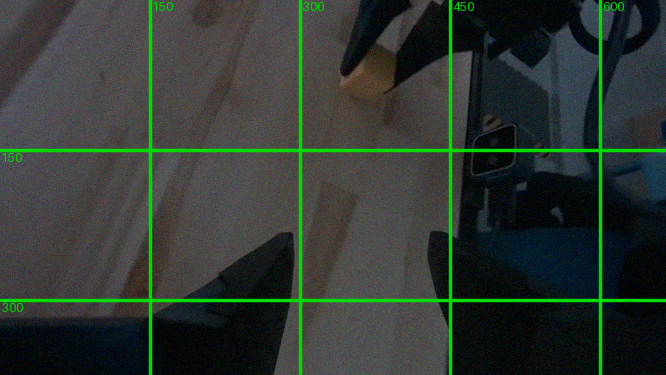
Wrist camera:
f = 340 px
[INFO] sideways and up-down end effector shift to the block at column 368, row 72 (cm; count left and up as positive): (-1, 5)
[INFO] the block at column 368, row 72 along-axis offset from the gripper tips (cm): 16
